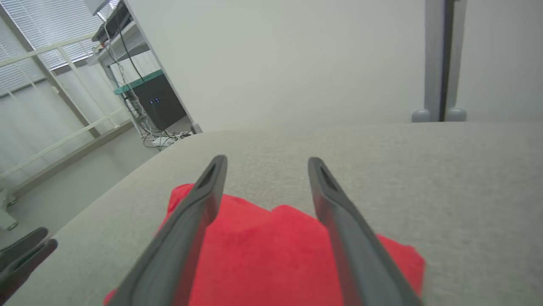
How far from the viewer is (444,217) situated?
17.3 cm

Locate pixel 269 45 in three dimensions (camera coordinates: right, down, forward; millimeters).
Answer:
(-5, -323, 636)

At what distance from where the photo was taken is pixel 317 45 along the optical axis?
1.853ft

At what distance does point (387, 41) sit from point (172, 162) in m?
0.573

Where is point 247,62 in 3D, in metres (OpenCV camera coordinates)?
(-0.080, -0.304, 0.716)

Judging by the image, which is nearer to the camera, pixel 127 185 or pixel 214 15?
pixel 127 185

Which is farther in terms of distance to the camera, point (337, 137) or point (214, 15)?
point (214, 15)

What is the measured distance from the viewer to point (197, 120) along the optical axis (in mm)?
1101

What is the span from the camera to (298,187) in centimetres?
26.5

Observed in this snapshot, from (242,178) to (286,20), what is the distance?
0.479m

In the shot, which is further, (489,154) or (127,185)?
(127,185)

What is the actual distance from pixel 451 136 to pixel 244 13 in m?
0.615

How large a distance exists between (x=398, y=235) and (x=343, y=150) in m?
0.156

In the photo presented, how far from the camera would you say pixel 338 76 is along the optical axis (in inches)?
22.99

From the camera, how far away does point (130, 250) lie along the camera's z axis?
265mm

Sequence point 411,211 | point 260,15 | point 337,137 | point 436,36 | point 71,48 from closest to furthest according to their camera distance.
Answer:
1. point 411,211
2. point 337,137
3. point 436,36
4. point 260,15
5. point 71,48

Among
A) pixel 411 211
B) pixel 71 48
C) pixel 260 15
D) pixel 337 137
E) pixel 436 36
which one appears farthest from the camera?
pixel 71 48

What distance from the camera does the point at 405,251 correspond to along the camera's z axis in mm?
159

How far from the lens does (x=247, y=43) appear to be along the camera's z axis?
0.672 m

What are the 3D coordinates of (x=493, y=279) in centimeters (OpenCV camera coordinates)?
(14.6, 8.5, 12.7)

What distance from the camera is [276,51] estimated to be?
636mm

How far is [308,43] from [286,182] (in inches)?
17.96

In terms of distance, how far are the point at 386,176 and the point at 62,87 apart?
2.704 m
